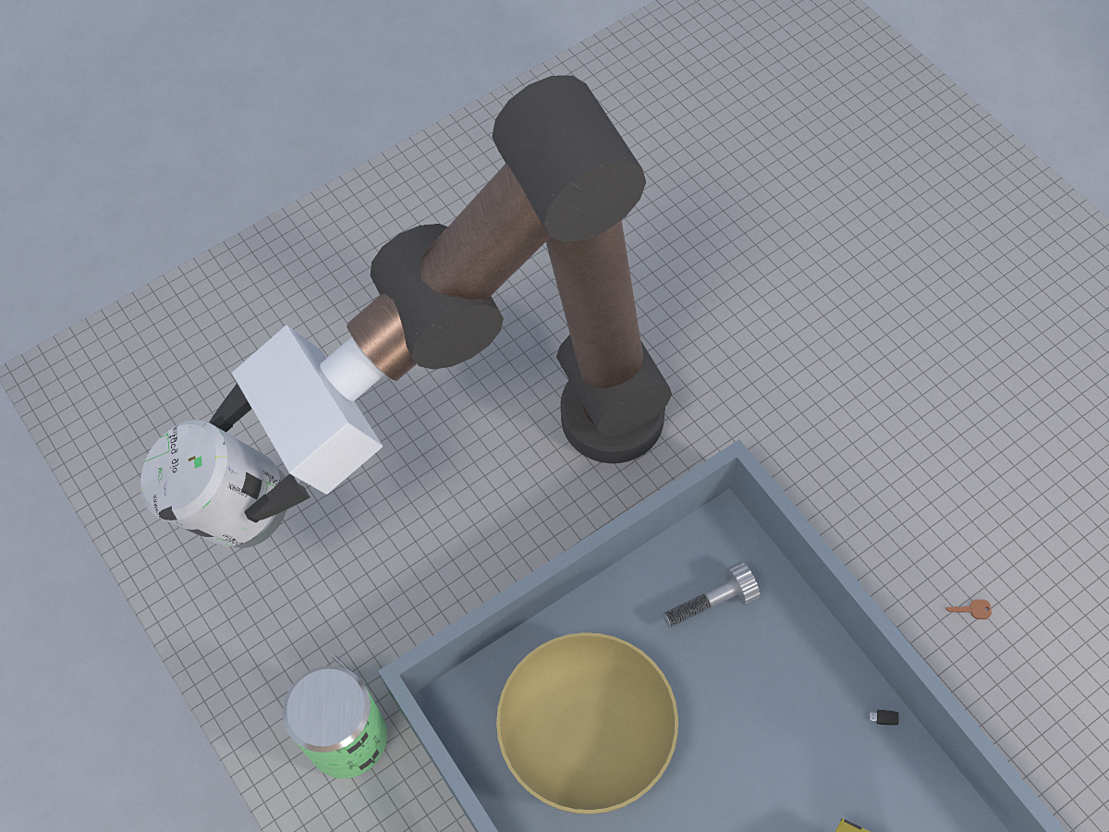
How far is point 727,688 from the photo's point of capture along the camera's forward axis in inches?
47.62

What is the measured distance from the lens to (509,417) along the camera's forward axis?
1349 mm

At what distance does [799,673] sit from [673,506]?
19.4 cm

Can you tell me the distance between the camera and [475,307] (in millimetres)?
1025

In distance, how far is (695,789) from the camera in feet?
3.83

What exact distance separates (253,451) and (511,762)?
34.8 centimetres

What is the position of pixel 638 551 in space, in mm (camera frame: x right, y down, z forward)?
(81, 132, 1274)

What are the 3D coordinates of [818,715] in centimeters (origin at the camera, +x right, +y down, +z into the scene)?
(24.1, 27.4, 119.5)

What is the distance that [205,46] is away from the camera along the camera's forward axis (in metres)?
2.48

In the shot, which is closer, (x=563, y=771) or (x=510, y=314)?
(x=563, y=771)

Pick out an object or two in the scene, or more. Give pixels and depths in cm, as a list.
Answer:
- key (975,609): 123.8 cm
- can (335,721): 109.7 cm

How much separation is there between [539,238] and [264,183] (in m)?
1.48

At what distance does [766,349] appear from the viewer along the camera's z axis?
4.519 feet

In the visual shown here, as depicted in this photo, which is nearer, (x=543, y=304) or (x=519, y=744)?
(x=519, y=744)

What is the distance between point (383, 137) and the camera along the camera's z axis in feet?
7.78

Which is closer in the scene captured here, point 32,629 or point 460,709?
point 460,709

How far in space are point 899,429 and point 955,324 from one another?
143 millimetres

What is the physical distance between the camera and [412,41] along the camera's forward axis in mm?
2476
